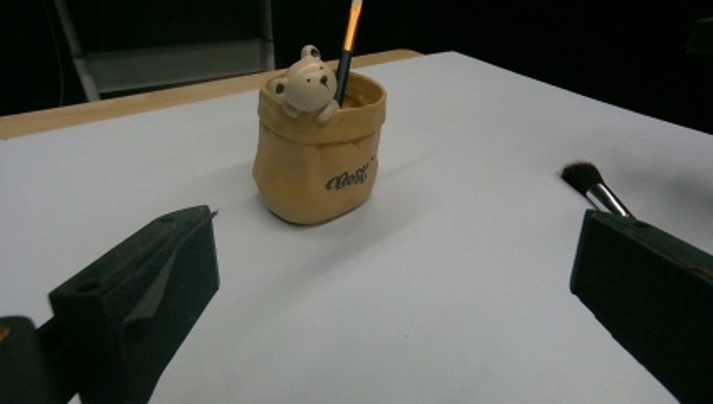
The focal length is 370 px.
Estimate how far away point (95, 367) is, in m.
0.055
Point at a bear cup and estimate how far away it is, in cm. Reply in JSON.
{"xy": [315, 165], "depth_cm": 20.8}
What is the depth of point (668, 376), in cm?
6.8
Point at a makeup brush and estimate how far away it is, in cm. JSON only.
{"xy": [580, 172], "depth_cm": 29.8}
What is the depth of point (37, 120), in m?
0.350
